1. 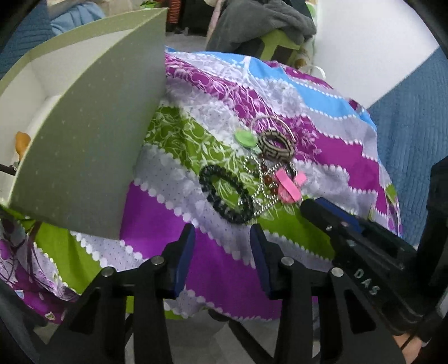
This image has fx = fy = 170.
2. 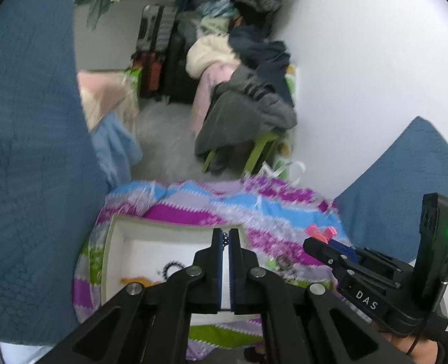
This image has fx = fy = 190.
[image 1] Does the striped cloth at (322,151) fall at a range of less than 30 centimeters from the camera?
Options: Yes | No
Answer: Yes
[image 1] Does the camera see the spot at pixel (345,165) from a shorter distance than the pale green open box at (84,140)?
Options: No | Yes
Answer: No
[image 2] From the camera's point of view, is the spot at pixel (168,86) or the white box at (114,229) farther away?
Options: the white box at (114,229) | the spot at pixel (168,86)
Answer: the spot at pixel (168,86)
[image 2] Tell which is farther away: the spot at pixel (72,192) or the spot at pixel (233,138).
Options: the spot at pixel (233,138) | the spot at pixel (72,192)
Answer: the spot at pixel (233,138)
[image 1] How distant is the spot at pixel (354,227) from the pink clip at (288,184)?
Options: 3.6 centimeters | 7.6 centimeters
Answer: 7.6 centimeters
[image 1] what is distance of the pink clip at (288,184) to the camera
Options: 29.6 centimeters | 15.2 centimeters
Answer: 15.2 centimeters
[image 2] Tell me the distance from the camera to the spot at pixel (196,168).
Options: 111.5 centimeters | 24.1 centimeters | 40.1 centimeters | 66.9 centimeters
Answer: 111.5 centimeters
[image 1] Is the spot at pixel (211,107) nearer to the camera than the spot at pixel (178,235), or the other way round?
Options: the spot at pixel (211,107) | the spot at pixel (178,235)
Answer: the spot at pixel (178,235)
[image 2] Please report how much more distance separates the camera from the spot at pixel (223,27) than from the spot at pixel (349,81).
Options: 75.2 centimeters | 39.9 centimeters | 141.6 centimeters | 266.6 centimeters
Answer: 39.9 centimeters
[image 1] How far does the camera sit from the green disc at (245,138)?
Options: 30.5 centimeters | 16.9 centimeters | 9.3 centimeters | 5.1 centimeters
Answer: 16.9 centimeters
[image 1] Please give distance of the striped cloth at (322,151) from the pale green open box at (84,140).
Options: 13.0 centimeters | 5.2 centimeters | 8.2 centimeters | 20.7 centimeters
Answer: 20.7 centimeters
